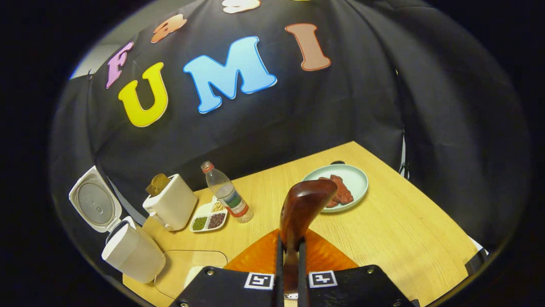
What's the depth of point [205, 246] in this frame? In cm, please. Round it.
39
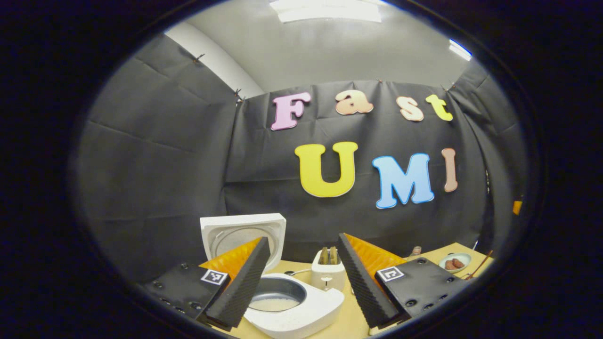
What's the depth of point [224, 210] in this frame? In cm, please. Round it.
95
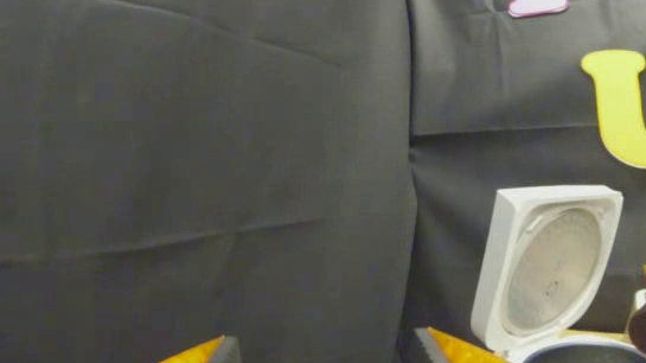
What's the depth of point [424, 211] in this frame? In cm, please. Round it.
111
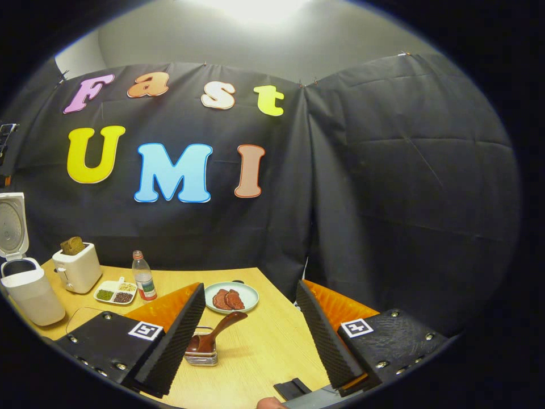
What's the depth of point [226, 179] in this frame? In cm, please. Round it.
88
